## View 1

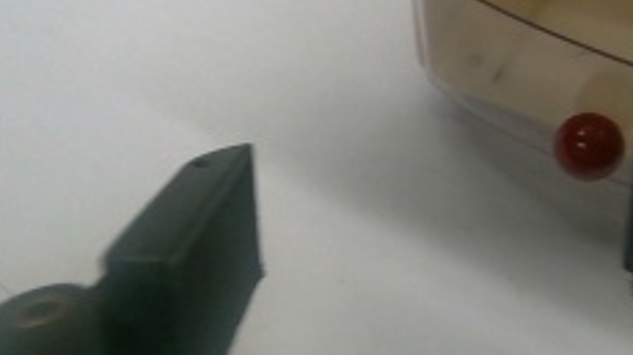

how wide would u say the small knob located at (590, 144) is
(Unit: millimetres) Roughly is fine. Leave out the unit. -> 17
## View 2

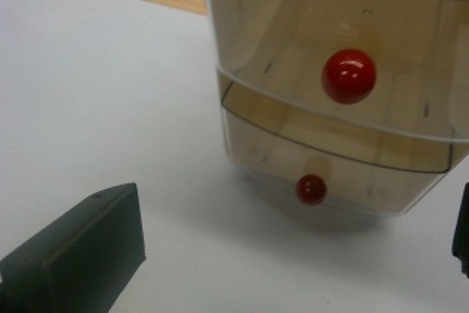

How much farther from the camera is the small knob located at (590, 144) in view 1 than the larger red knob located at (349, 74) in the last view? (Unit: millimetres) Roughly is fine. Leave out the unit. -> 51
